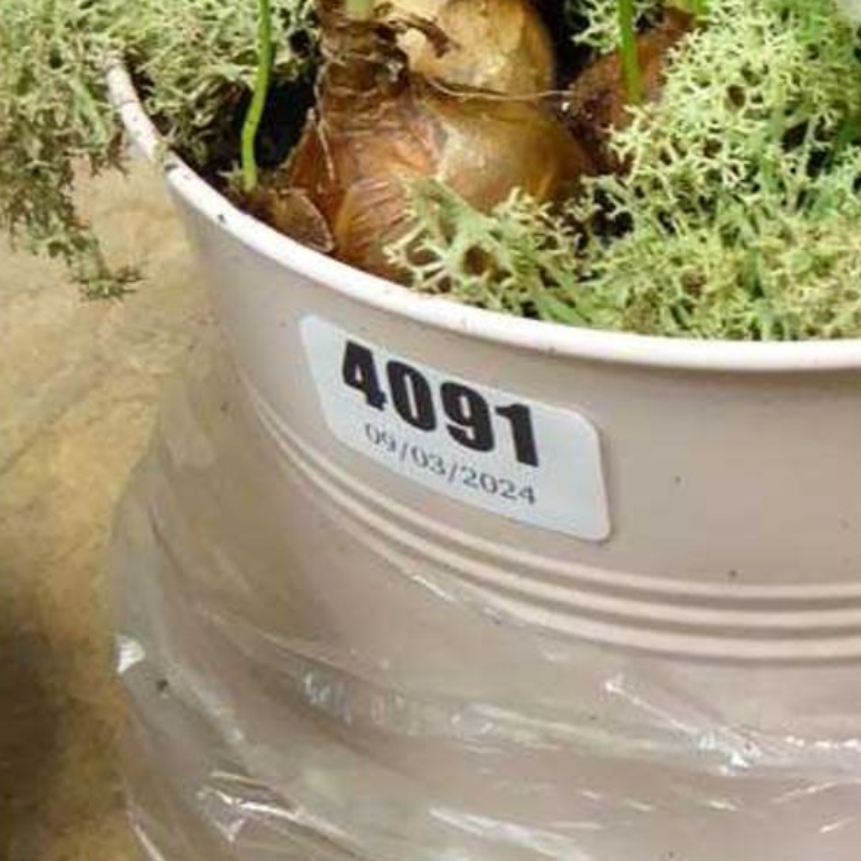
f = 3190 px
[request] Estimate how far the reindeer moss at (855,176) lies from the surface at (268,756) in the physical scene. (in cm)
[reply] roughly 19.6 centimeters
[request] Tell me how far into the scene the brown bulb at (404,151) sits, measured from the camera. (in cm)
[reply] roughly 59.4 centimeters
[request] For this image, determine the depth of the reindeer moss at (855,176). (in cm)
[reply] roughly 60.0 centimeters
[request] Estimate the distance between the camera and the pot rim at (690,350). (in cm)
[reply] roughly 55.3 centimeters
[request] Find the distance between the surface at (395,411) and the camera. (in cm)
[reply] roughly 59.7 centimeters
